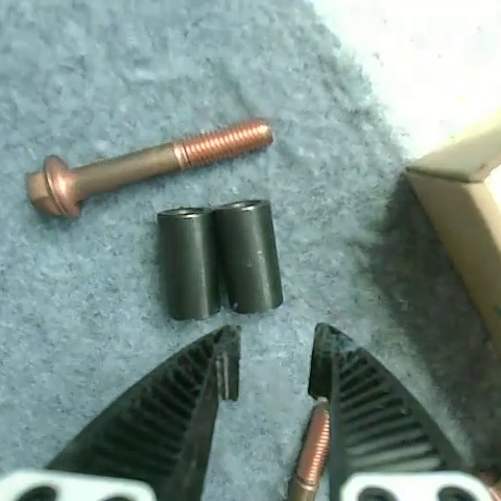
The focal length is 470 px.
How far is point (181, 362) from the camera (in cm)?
11.0
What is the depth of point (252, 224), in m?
0.14
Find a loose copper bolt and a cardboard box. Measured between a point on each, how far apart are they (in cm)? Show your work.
Loose copper bolt: pixel (149, 166), depth ≈ 14.5 cm
Cardboard box: pixel (493, 262), depth ≈ 12.2 cm
Gap across the image ≈ 9.9 cm
Depth gap = 14.5 - 12.2 = 2.3 cm
Total distance = √(gap across the image² + depth gap²) = √(9.9² + 2.3²) = 10.2 cm
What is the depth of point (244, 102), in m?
0.15
